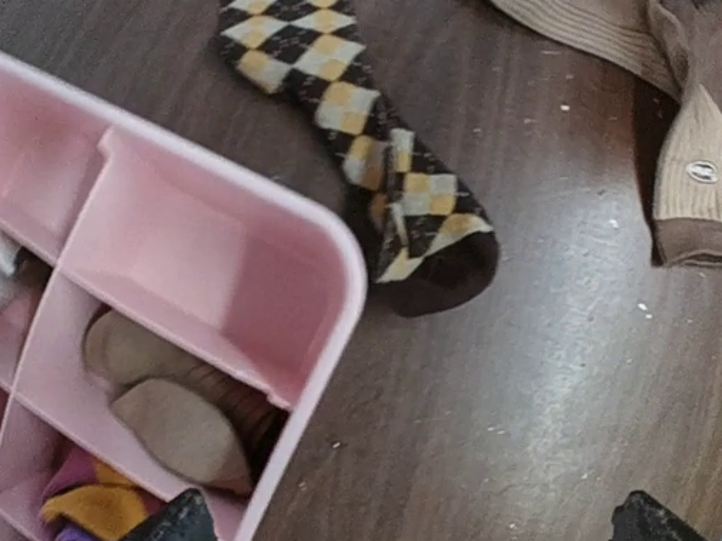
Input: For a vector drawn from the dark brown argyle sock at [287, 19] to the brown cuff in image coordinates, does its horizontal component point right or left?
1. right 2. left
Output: 1.
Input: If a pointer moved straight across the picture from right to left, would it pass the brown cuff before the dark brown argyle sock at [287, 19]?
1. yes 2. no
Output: 1.
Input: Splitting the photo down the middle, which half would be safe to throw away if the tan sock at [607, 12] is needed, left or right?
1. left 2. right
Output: 1.
